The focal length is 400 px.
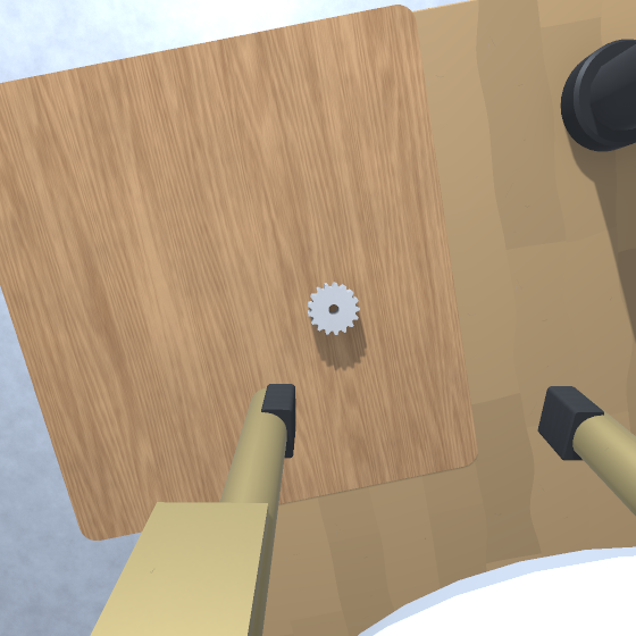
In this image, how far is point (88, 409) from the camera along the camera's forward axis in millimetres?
399

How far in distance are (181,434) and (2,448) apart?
1195 millimetres

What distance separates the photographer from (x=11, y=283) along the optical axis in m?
0.378

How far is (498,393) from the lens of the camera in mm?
413

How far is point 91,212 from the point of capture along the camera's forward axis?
0.371 meters

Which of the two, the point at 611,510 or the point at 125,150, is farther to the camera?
the point at 611,510

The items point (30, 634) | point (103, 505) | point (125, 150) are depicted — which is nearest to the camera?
point (125, 150)

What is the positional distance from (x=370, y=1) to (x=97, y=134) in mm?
1041

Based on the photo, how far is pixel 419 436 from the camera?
0.416 meters

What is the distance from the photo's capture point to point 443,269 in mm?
390

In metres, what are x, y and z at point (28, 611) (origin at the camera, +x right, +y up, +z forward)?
(-0.955, -0.970, 1.307)

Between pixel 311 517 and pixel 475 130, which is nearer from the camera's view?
pixel 475 130

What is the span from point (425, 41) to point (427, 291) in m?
0.227

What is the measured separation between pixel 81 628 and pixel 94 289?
1536 mm

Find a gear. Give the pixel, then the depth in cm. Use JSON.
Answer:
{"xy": [335, 317], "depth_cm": 37.2}

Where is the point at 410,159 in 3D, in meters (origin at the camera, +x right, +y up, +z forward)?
(0.087, 0.150, 0.373)

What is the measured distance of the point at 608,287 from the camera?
0.400 m

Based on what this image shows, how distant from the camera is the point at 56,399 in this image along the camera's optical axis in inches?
15.61
